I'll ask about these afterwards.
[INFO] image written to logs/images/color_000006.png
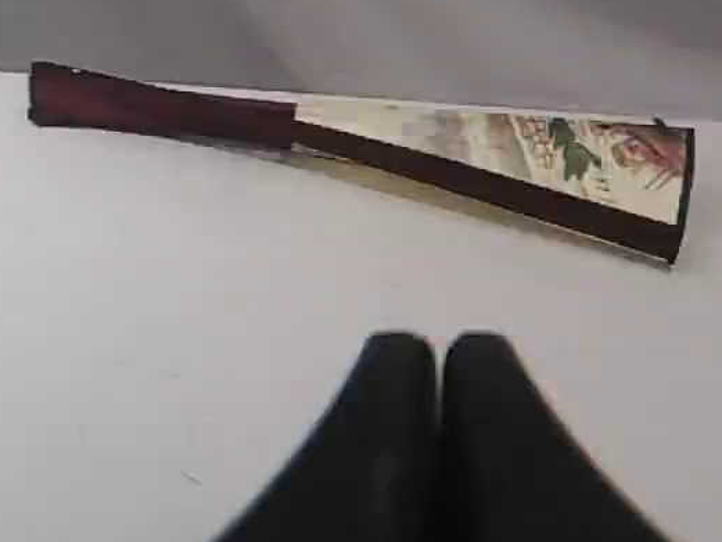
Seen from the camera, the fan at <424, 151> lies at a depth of 59.8 cm.
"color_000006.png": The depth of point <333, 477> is 8.9 cm.
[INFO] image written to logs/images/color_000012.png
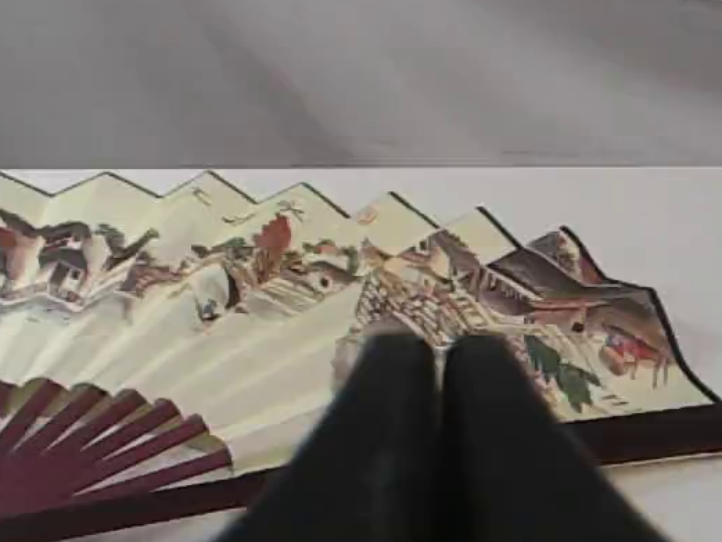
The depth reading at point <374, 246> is 59.0 cm.
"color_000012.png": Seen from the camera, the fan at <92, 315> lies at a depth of 55.9 cm.
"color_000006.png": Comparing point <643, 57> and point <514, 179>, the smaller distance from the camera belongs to point <514, 179>.
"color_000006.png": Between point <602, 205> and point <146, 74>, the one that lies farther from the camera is point <146, 74>.
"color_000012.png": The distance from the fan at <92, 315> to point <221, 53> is 99.9 cm.
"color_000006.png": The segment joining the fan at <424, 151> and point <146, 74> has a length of 101.9 cm.
